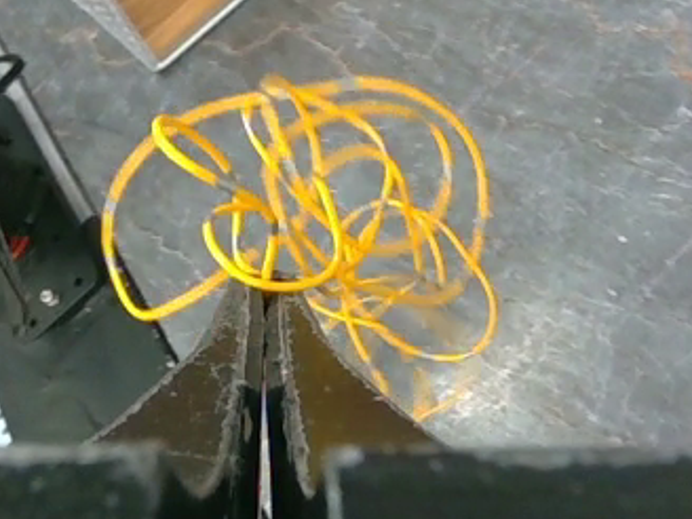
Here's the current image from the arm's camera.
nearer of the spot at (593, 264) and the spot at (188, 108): The spot at (593, 264)
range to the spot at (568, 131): 41.8 cm
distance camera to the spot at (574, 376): 38.3 cm
